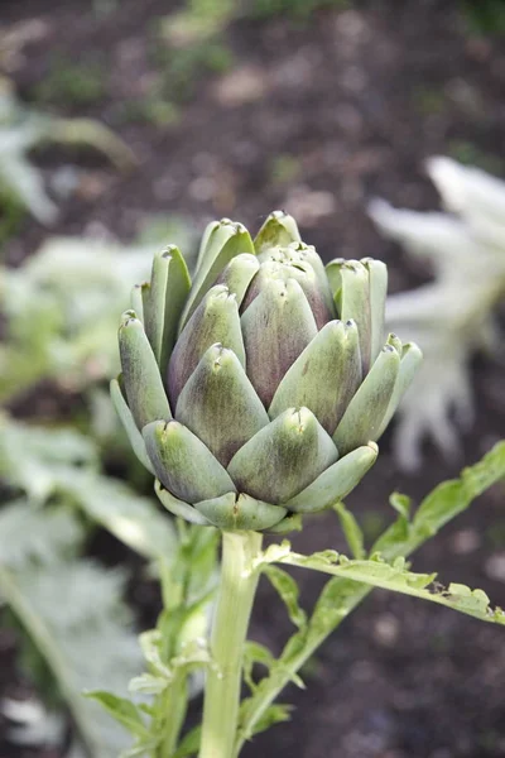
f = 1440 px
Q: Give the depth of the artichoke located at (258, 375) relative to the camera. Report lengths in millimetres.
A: approx. 447 mm
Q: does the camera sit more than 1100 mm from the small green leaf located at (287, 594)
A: no
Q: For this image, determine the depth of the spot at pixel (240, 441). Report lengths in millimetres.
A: approx. 447 mm
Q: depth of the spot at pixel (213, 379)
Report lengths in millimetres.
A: approx. 439 mm
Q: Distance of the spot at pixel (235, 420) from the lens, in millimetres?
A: approx. 444 mm
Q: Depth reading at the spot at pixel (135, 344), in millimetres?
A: approx. 452 mm
